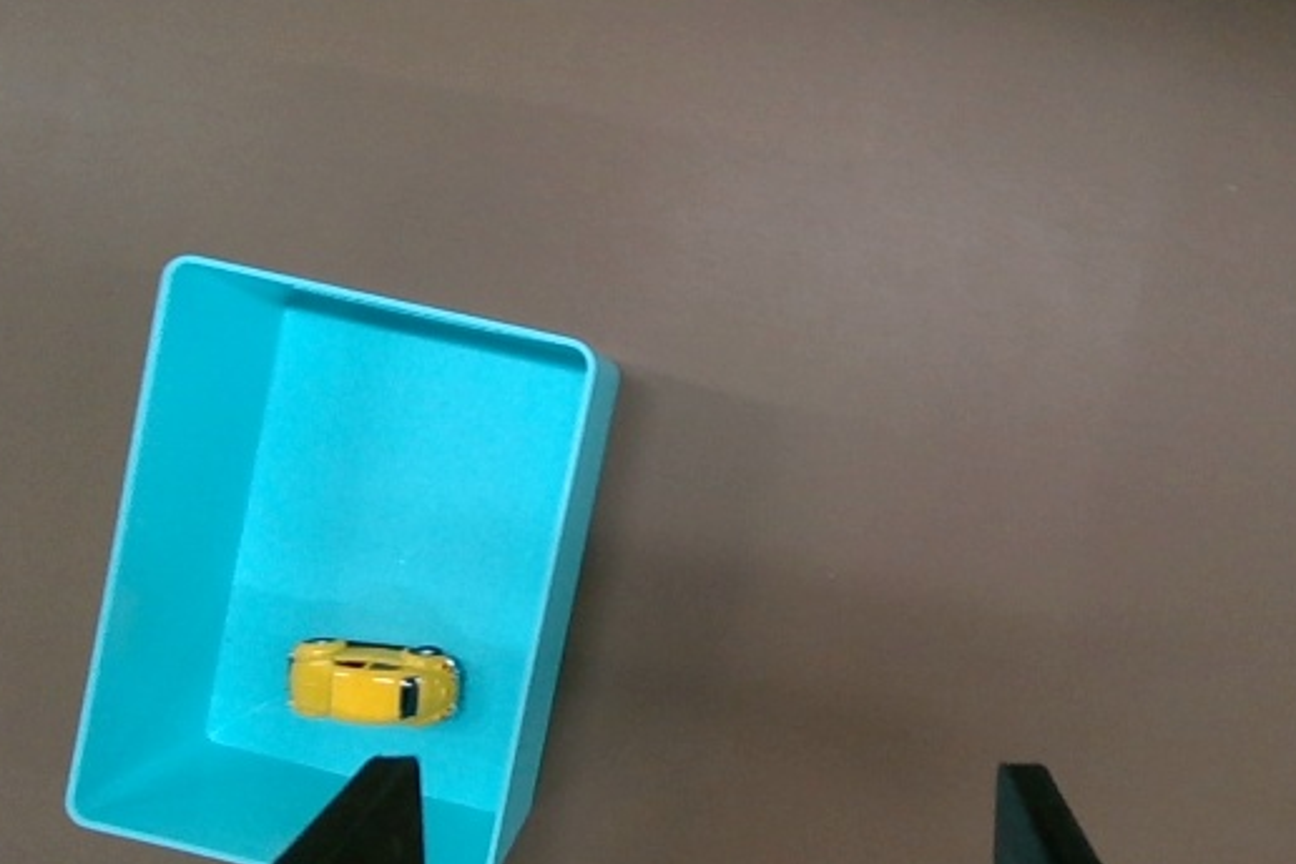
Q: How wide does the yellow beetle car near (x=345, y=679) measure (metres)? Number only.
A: 0.047
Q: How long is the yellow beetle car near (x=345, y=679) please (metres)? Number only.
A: 0.099
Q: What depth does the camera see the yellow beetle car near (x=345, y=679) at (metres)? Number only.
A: 0.576
